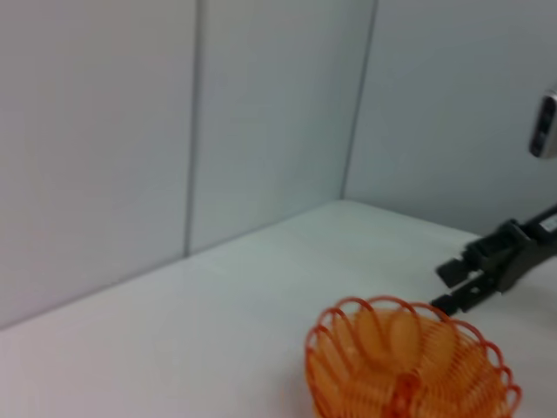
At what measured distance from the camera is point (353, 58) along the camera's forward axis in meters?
0.779

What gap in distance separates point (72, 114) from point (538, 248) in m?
0.383

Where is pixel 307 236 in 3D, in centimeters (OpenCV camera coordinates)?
(4.7, 3.3, 70.1)

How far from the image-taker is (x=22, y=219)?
398 millimetres

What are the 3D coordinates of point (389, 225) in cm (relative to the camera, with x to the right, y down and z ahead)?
(17.4, 2.1, 79.2)

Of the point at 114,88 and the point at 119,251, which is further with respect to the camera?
the point at 119,251

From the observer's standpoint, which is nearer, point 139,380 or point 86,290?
point 139,380

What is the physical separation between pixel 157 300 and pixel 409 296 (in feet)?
0.855

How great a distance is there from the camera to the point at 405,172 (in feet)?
2.770

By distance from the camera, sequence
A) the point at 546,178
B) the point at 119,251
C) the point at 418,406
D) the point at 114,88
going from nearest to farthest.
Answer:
the point at 418,406
the point at 114,88
the point at 119,251
the point at 546,178

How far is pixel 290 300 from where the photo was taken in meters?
0.514

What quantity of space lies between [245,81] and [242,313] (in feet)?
0.827

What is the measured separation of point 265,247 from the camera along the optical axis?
0.639m

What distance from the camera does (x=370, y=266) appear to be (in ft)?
2.060

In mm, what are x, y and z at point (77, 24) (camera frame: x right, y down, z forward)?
(-141, -136, 389)

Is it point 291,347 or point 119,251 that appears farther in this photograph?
point 119,251

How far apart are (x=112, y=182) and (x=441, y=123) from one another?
1.740ft

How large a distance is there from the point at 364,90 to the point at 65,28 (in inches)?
21.74

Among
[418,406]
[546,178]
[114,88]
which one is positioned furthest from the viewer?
[546,178]

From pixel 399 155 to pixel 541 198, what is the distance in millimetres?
212

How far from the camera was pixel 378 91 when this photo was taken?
836 mm

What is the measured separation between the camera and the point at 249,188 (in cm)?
64.3

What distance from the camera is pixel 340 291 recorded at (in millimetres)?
551
